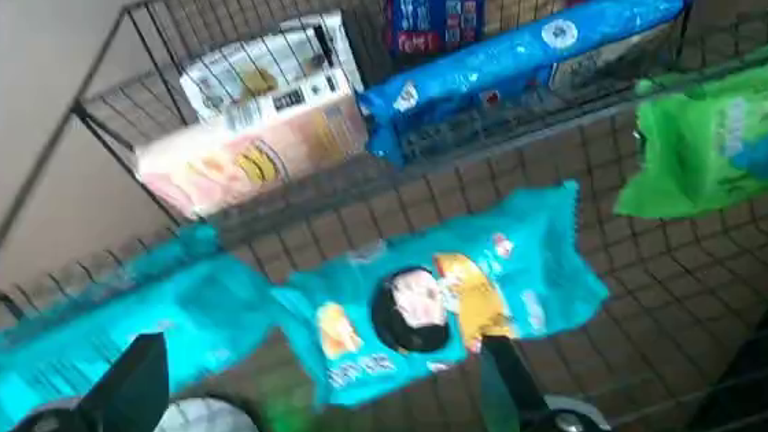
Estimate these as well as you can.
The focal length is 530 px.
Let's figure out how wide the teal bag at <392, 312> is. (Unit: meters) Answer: 0.047 m.
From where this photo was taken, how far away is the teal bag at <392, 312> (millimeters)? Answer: 191 mm.
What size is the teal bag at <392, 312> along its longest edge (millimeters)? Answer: 114 mm.
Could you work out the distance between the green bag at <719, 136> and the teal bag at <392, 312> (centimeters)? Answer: 12.4 cm.
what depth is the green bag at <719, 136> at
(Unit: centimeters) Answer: 17.3 cm.
